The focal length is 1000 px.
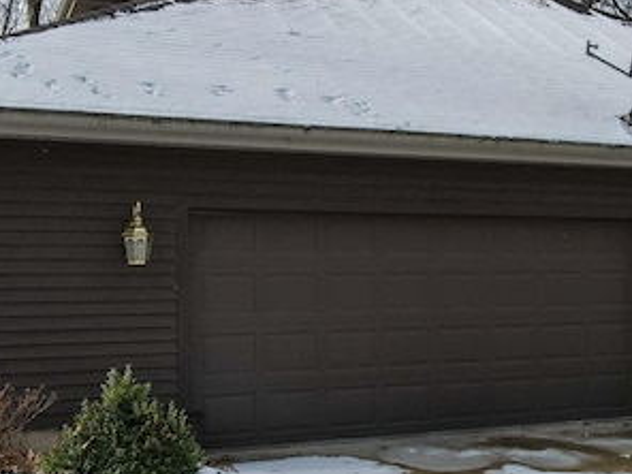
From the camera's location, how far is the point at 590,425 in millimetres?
8853

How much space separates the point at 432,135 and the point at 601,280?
8.07 feet

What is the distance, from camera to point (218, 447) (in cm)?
809

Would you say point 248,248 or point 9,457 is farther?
point 248,248

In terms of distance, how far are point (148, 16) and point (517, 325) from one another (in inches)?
180

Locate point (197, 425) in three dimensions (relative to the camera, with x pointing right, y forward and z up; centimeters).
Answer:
(-93, 797, -150)

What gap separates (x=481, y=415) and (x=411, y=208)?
78.3 inches

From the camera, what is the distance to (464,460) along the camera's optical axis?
7.42 metres

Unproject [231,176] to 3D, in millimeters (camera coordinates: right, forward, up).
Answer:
(-655, 8077, 473)

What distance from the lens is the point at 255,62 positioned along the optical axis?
8972mm

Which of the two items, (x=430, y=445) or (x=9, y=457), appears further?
(x=430, y=445)

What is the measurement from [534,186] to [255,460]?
3466mm

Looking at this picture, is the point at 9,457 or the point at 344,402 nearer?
the point at 9,457

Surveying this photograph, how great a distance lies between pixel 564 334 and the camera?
29.8 feet

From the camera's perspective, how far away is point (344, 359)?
27.8 feet

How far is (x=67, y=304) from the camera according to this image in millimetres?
7726

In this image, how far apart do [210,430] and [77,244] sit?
1.79 m

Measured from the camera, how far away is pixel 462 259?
28.8 ft

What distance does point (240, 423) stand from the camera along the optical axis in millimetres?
8178

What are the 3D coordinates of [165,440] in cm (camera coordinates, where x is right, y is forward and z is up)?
(-62, 415, -84)

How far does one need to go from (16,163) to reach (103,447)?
4.03 meters
